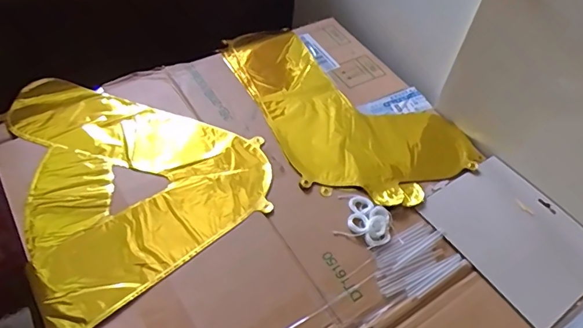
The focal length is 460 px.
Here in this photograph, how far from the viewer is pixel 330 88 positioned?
0.71 m

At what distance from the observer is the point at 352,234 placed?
1.826 feet

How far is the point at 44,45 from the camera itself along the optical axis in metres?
1.03

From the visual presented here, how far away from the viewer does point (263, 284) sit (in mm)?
508

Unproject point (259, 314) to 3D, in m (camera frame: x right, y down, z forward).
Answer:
(-0.033, 0.159, 0.487)

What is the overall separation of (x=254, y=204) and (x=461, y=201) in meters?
0.27

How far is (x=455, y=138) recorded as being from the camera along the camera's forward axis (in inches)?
26.55

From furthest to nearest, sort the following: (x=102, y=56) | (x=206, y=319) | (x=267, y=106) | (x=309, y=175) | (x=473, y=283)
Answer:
(x=102, y=56) > (x=267, y=106) > (x=309, y=175) > (x=473, y=283) > (x=206, y=319)

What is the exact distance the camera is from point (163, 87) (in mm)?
706

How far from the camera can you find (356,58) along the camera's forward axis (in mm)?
783

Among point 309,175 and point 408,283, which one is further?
point 309,175

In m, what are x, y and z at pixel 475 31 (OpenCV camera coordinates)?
(0.240, -0.173, 0.602)

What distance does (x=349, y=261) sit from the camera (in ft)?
1.76

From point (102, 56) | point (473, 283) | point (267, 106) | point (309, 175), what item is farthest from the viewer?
point (102, 56)

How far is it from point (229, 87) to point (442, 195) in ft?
1.15

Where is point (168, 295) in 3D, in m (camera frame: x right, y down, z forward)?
(-0.131, 0.141, 0.494)

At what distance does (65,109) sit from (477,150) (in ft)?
1.96

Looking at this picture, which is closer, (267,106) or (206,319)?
(206,319)

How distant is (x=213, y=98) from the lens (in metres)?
0.68

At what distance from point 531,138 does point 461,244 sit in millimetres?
199

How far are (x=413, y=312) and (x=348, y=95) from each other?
343mm

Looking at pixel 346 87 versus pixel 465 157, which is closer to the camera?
pixel 465 157

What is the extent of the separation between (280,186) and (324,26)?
0.36 metres
